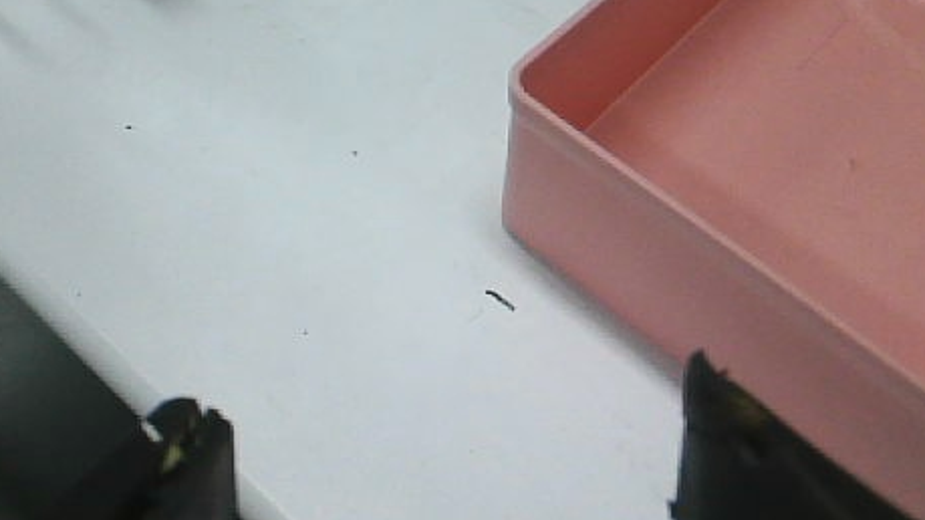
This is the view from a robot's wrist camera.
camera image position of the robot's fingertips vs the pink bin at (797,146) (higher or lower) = lower
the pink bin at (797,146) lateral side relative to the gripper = right
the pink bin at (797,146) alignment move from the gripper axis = right by 17.7 cm and down by 8.2 cm
